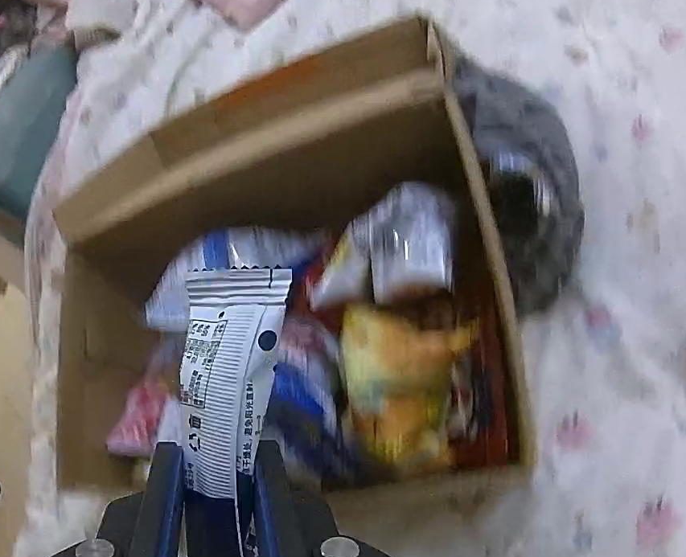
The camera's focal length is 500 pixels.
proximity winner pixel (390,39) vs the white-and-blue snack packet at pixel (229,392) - The white-and-blue snack packet at pixel (229,392)
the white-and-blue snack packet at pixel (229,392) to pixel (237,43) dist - 0.720 m
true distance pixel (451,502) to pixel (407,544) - 0.034 m
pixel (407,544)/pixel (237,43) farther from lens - Pixel (237,43)
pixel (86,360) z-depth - 0.315 m
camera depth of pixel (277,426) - 0.201 m
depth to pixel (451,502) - 0.252 m
